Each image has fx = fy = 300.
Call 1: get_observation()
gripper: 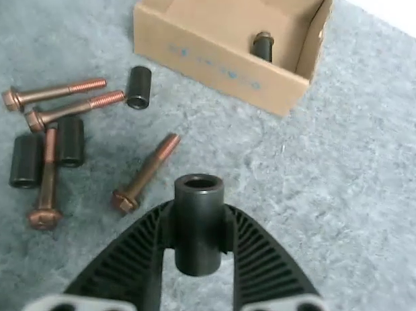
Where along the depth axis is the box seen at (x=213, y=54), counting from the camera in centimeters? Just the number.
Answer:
24.3
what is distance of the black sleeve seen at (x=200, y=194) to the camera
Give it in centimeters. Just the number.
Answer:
11.2
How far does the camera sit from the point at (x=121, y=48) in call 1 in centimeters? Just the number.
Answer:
27.7
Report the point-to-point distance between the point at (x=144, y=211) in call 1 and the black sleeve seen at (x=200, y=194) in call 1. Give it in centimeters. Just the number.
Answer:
11.7
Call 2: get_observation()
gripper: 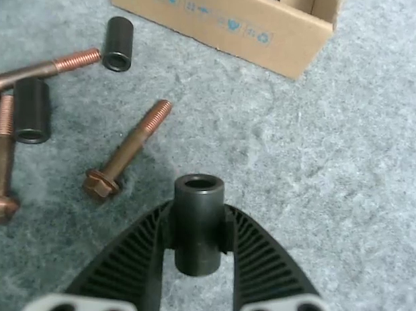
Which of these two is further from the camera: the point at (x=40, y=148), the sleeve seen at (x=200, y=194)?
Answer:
point at (x=40, y=148)
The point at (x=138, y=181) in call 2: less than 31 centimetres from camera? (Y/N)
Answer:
Y.
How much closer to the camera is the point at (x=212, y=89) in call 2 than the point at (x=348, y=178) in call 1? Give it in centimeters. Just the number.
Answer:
5.5
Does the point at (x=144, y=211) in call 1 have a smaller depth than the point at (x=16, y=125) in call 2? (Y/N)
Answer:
N.
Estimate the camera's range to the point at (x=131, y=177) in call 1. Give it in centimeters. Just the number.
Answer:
22.7
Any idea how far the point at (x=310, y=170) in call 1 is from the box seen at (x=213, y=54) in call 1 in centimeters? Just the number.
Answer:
12.8
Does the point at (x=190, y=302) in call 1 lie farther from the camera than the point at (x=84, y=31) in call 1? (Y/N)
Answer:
N.
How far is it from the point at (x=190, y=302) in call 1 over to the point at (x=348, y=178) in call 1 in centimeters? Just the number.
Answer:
16.9
